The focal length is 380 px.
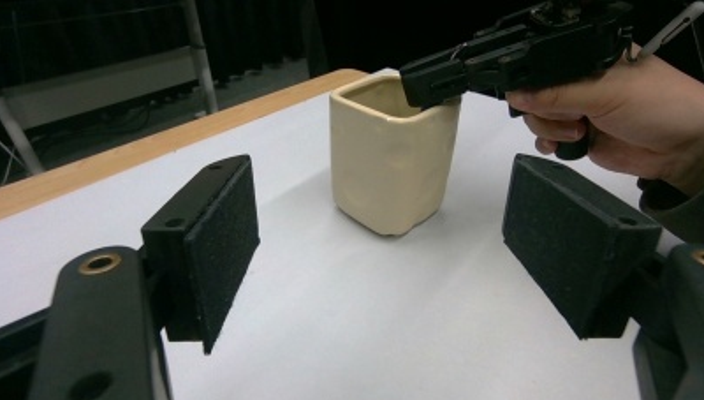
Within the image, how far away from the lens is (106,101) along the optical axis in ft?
5.093

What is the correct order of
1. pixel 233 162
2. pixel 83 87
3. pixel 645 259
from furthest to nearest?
pixel 83 87 > pixel 233 162 > pixel 645 259

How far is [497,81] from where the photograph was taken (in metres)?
0.238

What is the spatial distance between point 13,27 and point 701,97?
2030mm

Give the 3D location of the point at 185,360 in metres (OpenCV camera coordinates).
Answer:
(-0.101, 0.097, 0.232)

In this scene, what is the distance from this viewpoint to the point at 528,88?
24.3 centimetres

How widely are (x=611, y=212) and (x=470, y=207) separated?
0.931 feet

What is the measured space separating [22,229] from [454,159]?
41.6 centimetres

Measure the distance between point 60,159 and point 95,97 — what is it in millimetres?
354

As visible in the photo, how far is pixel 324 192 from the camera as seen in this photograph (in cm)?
37.3

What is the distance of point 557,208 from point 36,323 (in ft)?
0.349

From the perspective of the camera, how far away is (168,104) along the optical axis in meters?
2.115

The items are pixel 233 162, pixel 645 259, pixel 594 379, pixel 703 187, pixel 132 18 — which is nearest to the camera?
pixel 645 259

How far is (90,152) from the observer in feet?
5.574

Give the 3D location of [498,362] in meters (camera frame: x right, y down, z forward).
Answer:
(0.089, 0.098, 0.230)

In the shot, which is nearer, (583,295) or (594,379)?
(583,295)

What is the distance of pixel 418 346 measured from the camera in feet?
0.786

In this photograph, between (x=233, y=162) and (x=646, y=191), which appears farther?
(x=646, y=191)

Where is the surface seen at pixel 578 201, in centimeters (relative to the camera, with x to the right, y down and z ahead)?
(4.9, 0.0, 8.3)

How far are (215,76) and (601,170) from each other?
2.244 metres

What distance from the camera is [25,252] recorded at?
30.6cm

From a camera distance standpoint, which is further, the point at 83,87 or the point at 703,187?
the point at 83,87

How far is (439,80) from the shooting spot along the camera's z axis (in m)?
0.256
